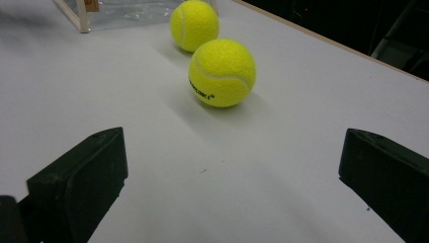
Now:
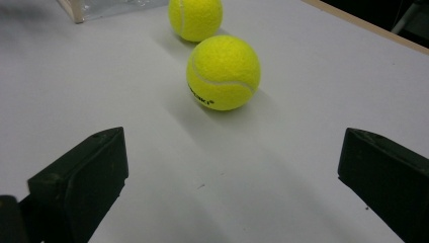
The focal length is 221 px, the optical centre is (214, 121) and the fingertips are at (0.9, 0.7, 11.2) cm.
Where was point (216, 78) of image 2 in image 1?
[217, 72]
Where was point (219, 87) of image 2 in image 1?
[220, 81]
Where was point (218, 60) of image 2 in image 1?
[219, 56]
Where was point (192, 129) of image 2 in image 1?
[193, 123]
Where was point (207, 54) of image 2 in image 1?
[210, 51]
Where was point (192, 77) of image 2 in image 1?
[195, 73]
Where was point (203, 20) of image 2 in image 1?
[203, 31]
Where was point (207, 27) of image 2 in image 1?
[206, 38]
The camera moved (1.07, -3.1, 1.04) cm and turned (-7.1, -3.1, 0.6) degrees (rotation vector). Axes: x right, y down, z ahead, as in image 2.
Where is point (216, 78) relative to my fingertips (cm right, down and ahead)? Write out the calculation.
In image 1: (217, 72)
Lens distortion: small
Corrected for the turn = (217, 72) rotated by (7.1, 3.1, -0.6) degrees = (229, 42)
Parallax in y = 42 - 78 = -36 px
Pixels from centre = 42 - 121 = -79 px
Depth = (focal length * move down - pixels from centre * move ahead) / parallax = (221 * (-3.1) - (-79) * 1.04) / (-36) = (-685.1 - (-82.16)) / (-36) = -602.94 / (-36) = 16.7 cm
Right of the camera = (x - centre x) * depth / focal length = (216 - 214) * 16.7 / 221 = 0.2 cm
Down from the camera = (y - centre y) * depth / focal length = (78 - 121) * 16.7 / 221 = -3.2 cm
From the fingertips = (right, down, depth) - fingertips = (0.2, -3.2, 16.7) - (0.9, 0.7, 11.2) = (-0.7, -3.9, 5.5) cm
Is that point where the fingertips would close? no
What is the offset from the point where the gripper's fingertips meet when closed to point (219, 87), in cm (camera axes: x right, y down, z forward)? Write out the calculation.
In image 1: (220, 81)
Lens distortion: small
Corrected for the turn = (220, 81) rotated by (7.1, 3.1, -0.6) degrees = (232, 52)
Parallax in y = 52 - 87 = -35 px
Pixels from centre = 52 - 121 = -69 px
Depth = (focal length * move down - pixels from centre * move ahead) / parallax = (221 * (-3.1) - (-69) * 1.04) / (-35) = (-685.1 - (-71.76)) / (-35) = -613.34 / (-35) = 17.5 cm
Right of the camera = (x - centre x) * depth / focal length = (219 - 214) * 17.5 / 221 = 0.4 cm
Down from the camera = (y - centre y) * depth / focal length = (87 - 121) * 17.5 / 221 = -2.7 cm
From the fingertips = (right, down, depth) - fingertips = (0.4, -2.7, 17.5) - (0.9, 0.7, 11.2) = (-0.5, -3.4, 6.3) cm
Is that point where the fingertips would close? no
